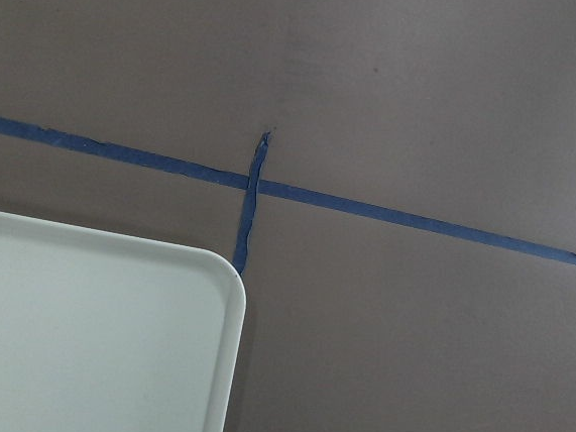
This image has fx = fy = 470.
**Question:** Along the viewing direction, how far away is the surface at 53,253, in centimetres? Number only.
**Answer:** 28.4

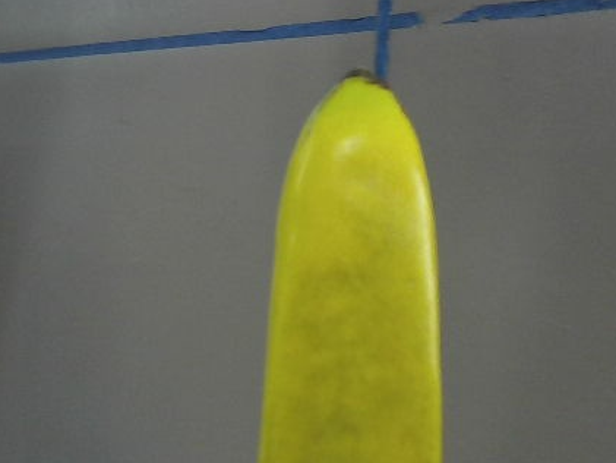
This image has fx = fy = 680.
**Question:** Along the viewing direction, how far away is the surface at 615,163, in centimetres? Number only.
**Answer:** 37.5

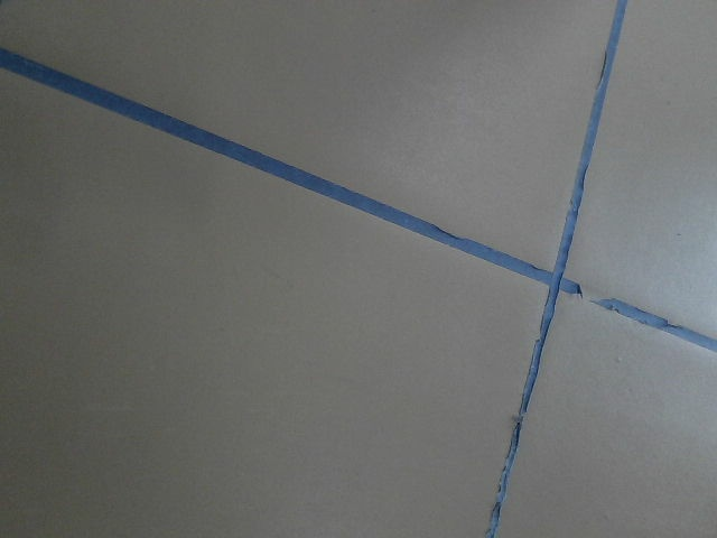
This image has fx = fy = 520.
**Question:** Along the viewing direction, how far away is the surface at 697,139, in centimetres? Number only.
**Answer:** 46.2

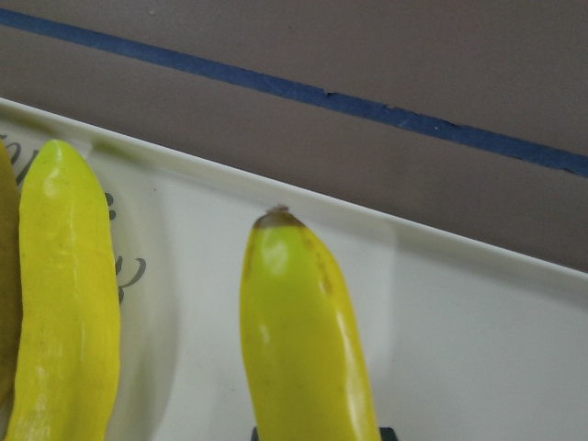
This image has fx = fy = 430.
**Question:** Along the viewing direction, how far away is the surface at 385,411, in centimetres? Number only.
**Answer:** 18.6

